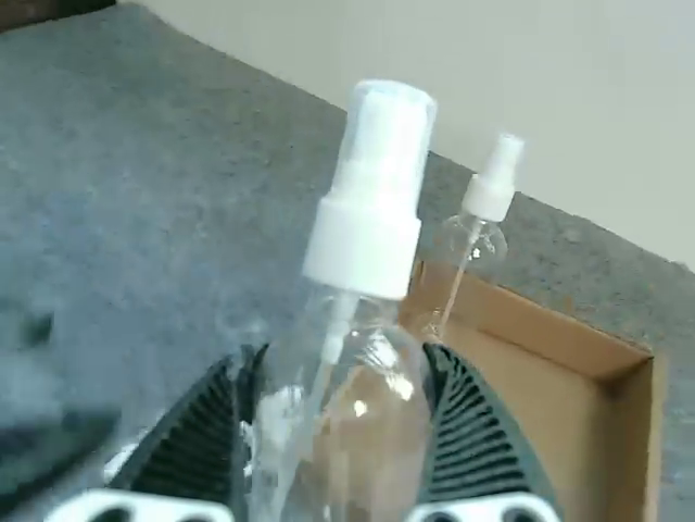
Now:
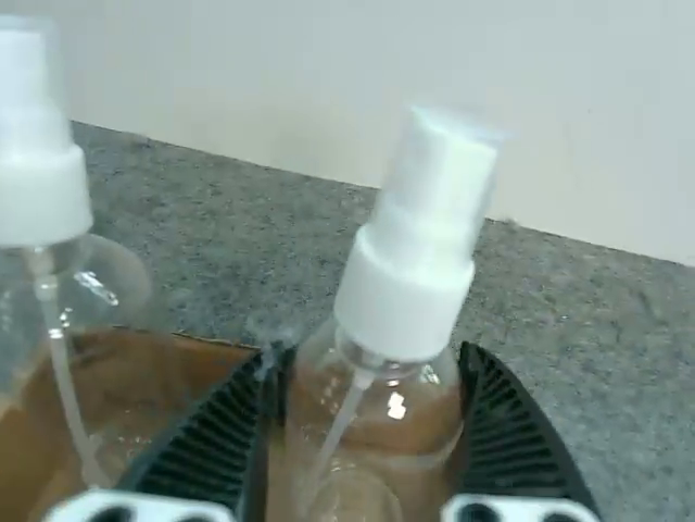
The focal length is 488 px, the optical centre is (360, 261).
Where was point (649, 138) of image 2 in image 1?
out of view
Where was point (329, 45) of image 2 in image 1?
[582, 117]
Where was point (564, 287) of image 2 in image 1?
out of view
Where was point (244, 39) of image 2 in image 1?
[522, 102]
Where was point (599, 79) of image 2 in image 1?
out of view
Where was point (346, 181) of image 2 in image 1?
[561, 208]
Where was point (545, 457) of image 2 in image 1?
on the gripper
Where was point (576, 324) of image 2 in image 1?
out of view
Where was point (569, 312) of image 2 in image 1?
out of view
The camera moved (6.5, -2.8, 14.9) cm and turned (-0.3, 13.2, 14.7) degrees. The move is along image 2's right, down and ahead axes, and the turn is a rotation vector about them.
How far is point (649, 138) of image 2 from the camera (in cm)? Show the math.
In image 1: out of view, so can't triangulate
Depth ≈ 24.9 cm
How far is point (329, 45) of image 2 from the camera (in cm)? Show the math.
In image 1: (582, 117)
Lens distortion: small
With the camera's turn undone = (582, 117) rotated by (0.3, -13.2, -14.7) degrees = (418, 89)
Parallax in x = 418 - 329 = 89 px
Pixels from centre = 418 - 360 = 58 px
Depth = (focal length × move right - pixels from centre × move ahead) / parallax = (488 × 6.5 - 58 × 14.9) / 89 = (3172 - 864.2) / 89 = 2307.8 / 89 = 25.9 cm
